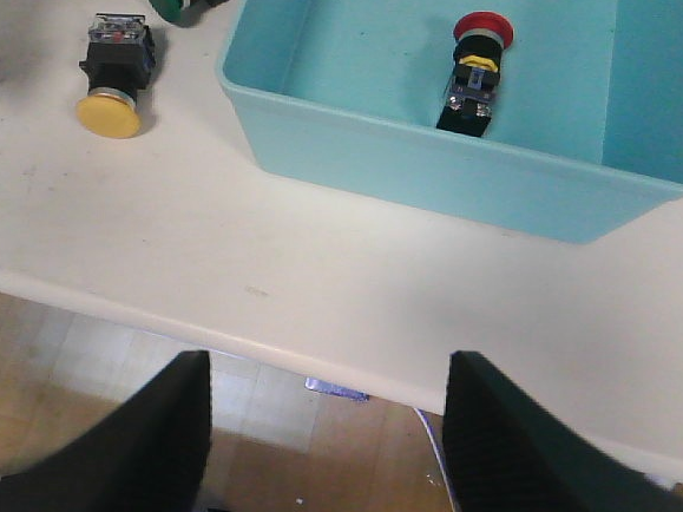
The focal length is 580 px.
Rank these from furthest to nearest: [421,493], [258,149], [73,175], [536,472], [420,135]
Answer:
[421,493] > [73,175] > [258,149] > [420,135] > [536,472]

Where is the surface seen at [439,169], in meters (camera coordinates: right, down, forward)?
(0.052, -0.047, 0.313)

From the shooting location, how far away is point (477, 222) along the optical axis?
37.4 cm

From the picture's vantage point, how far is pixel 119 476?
70mm

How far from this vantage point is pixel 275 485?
3.487ft

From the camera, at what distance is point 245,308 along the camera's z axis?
1.146 feet

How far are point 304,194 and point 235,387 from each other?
81.0 centimetres

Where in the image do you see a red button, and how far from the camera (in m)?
(479, 72), 0.362 m

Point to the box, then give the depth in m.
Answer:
(425,179), 0.329 m

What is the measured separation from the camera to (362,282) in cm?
35.8

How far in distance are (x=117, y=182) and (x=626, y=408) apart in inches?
13.29

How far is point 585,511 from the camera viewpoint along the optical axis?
0.065m

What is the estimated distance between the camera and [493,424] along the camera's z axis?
3.55 inches

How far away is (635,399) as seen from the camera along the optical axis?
341 mm

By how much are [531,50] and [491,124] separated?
68mm

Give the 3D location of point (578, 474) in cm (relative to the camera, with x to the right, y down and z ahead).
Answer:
(2.9, 2.7, 7.3)

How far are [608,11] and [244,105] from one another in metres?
0.290

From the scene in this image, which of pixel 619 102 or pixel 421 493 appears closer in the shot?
pixel 619 102

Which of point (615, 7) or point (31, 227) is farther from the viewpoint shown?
point (615, 7)
